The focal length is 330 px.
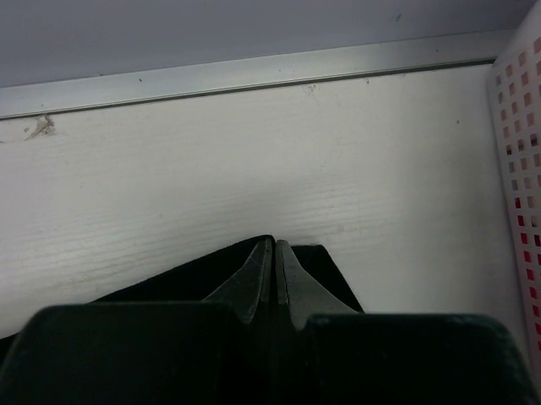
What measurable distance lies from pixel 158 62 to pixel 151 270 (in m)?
0.131

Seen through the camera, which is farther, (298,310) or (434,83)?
(434,83)

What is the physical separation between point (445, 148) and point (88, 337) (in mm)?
231

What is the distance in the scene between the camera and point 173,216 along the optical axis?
208 millimetres

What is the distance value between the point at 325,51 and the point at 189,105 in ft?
0.313

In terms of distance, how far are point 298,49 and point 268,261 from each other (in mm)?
155

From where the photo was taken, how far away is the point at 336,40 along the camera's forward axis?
8.26 inches

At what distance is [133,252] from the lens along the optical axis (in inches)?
8.13

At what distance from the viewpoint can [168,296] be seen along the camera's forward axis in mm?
197

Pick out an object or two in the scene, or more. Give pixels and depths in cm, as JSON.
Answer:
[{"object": "metal rail", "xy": [254, 76], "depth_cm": 21.5}]

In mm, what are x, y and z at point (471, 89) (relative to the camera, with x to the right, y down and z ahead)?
(130, -79, 220)

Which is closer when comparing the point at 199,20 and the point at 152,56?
the point at 199,20

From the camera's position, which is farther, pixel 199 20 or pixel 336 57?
pixel 336 57

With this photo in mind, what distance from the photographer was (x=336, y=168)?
214 mm

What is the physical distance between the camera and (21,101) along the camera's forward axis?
20.8 cm

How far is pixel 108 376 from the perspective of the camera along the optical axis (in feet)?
0.099

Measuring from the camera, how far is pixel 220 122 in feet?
0.697

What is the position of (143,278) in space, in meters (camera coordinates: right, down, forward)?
(-0.083, 0.044, 0.206)
